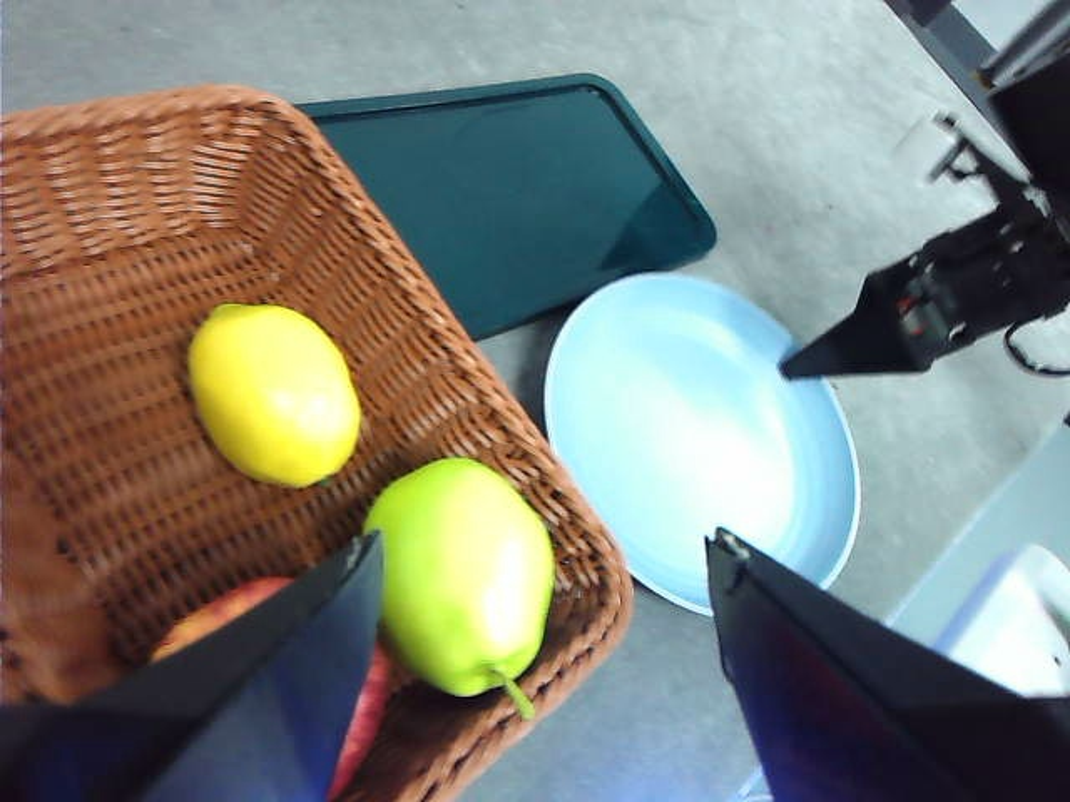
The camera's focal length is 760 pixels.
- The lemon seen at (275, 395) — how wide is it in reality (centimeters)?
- 5.8cm.
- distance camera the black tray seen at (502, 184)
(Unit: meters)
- 0.469m.
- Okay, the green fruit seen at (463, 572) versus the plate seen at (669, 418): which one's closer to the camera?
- The green fruit.
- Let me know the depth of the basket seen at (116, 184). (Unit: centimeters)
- 32.5cm.
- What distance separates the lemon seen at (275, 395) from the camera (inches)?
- 11.1in.
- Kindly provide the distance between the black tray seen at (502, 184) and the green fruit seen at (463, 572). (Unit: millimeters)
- 286mm.
